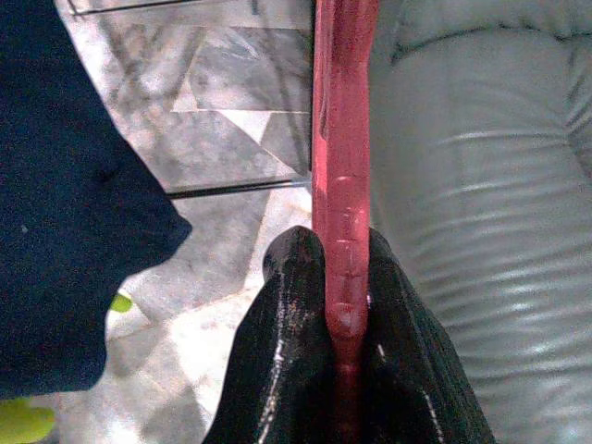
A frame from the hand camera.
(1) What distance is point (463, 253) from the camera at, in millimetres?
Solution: Point (463, 253) is at a depth of 400 millimetres.
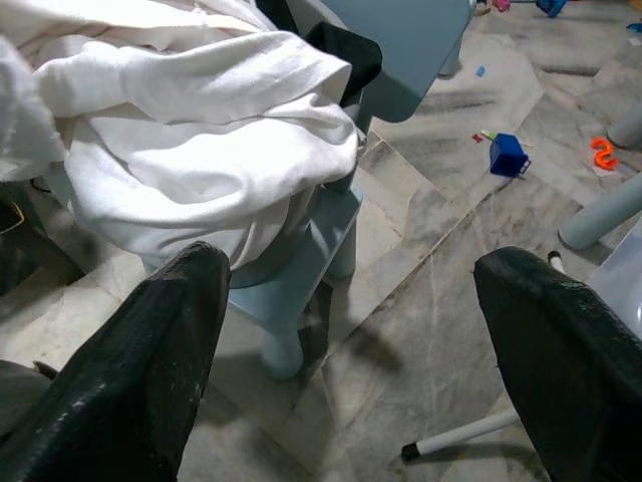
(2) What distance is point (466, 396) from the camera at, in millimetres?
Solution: Point (466, 396) is at a depth of 836 millimetres.
